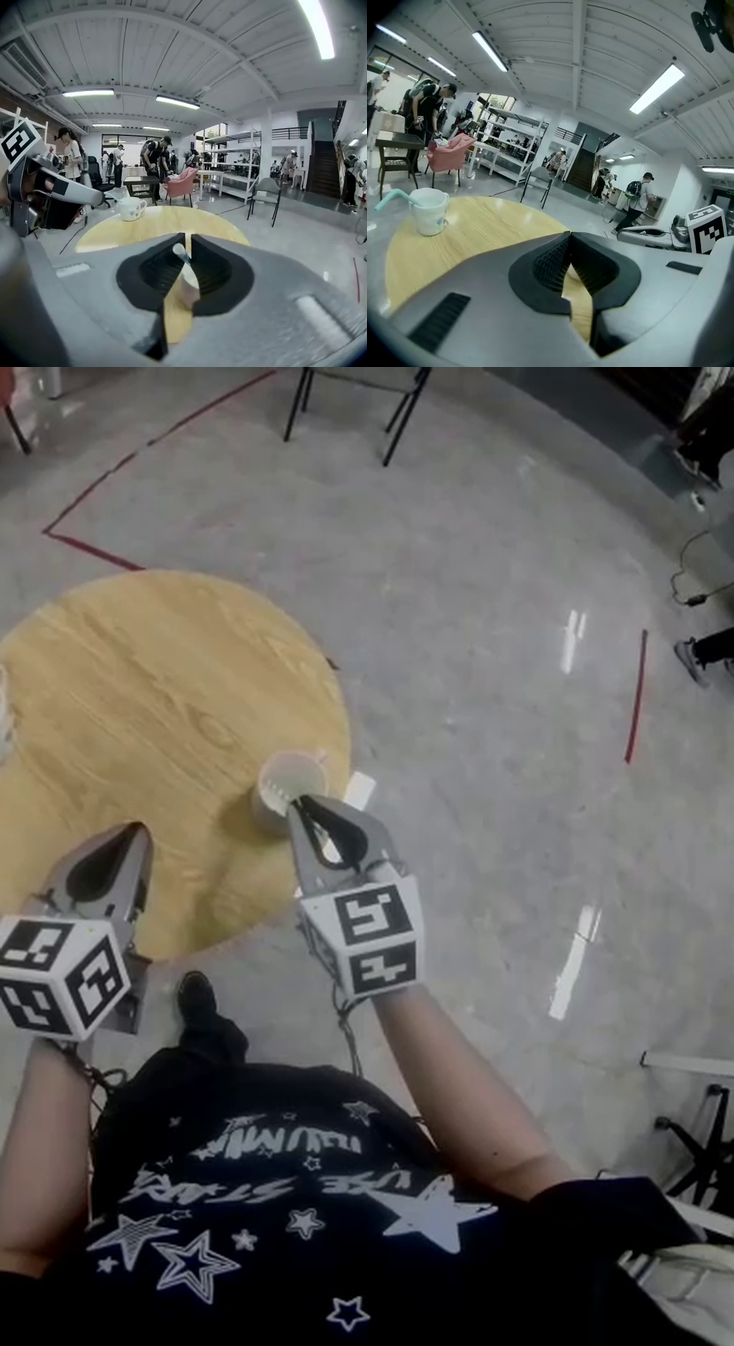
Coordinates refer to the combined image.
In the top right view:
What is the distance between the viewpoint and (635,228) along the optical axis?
182 millimetres

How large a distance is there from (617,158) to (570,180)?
2.664m

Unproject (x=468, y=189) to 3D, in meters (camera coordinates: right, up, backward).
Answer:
(-1.544, -0.102, -1.849)

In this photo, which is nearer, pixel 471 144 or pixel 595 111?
pixel 471 144

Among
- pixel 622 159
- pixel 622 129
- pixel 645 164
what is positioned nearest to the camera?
pixel 622 129

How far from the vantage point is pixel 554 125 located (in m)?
3.091

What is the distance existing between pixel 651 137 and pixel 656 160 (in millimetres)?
1040

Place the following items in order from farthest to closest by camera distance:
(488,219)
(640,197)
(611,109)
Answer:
(611,109), (640,197), (488,219)

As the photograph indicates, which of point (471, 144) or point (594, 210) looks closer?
point (471, 144)

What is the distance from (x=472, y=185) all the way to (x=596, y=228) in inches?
112.91

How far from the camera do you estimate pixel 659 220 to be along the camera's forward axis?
1962 millimetres

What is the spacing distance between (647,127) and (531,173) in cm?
317.7

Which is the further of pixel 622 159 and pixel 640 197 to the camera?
pixel 622 159

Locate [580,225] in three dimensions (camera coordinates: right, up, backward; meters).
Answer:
(0.633, -0.930, -2.223)

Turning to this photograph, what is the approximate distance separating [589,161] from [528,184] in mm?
2899

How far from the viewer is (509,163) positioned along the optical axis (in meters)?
3.848

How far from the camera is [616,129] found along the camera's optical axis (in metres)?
2.731

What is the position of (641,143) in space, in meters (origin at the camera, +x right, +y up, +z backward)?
(2.914, 1.344, -2.621)

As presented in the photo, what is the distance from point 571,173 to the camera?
4.269 meters

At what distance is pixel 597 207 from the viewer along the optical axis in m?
3.589

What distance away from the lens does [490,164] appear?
3.302 metres

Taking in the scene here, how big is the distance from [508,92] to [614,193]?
582.5 centimetres

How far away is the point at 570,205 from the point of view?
312.8 cm
